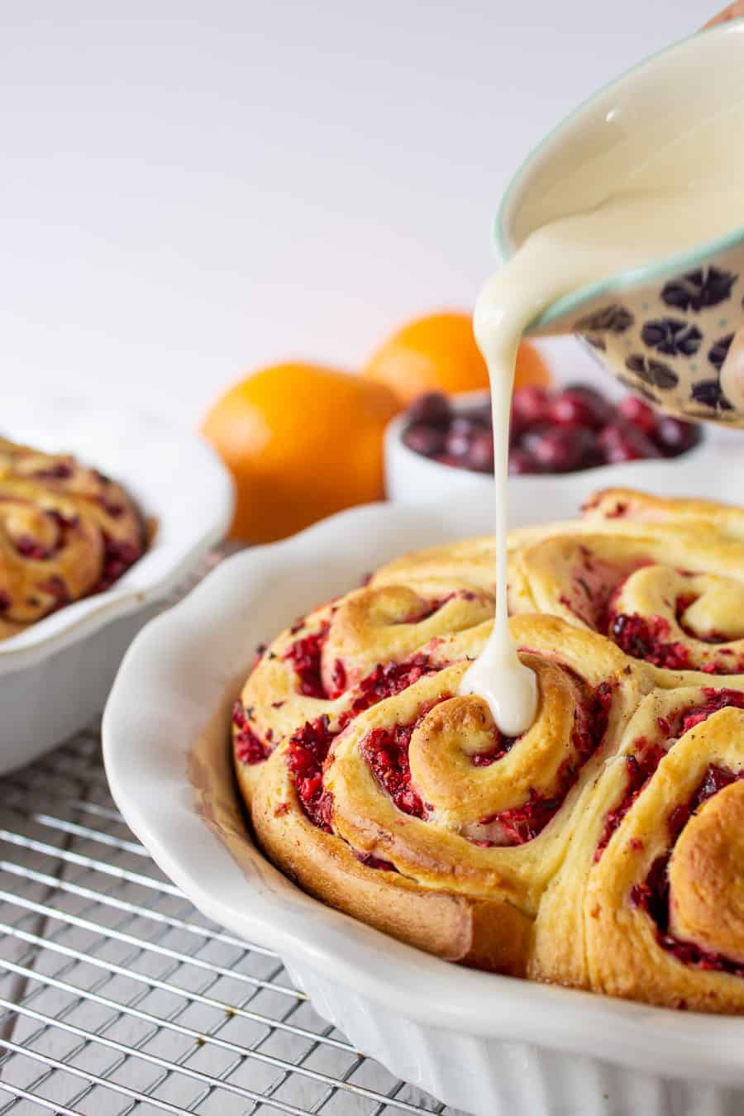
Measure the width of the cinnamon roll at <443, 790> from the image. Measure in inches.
3.7 in
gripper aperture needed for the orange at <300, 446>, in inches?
2.9 in
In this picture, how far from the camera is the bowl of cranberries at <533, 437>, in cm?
62.3 cm
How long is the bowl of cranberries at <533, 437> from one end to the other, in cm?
10.6 cm
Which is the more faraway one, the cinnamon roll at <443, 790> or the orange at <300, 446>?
the orange
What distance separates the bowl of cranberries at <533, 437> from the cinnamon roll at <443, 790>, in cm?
21.9 cm
